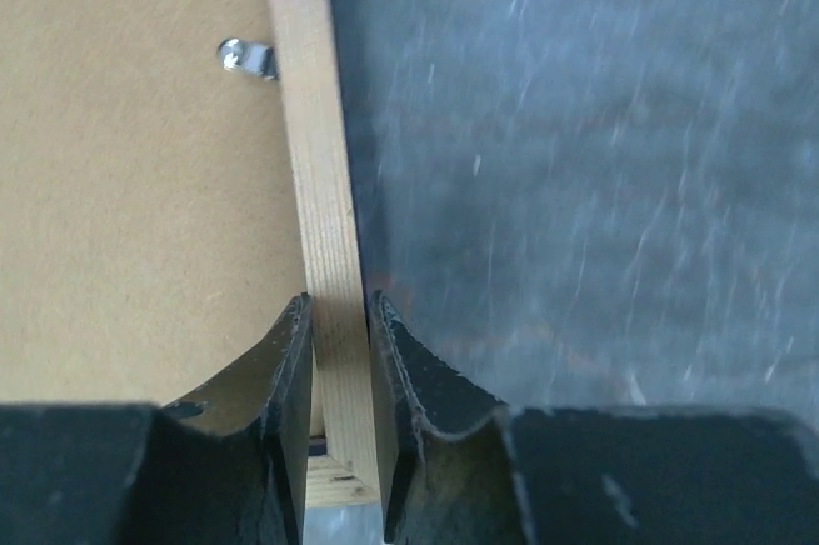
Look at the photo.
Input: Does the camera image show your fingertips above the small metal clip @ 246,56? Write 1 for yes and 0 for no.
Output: 0.
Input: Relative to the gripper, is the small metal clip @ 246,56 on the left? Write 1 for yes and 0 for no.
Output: 1
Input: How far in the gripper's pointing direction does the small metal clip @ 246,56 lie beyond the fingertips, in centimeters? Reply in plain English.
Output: Counting only the direction the gripper points, the small metal clip @ 246,56 is ahead of the jaw tips by 5.6 centimeters.
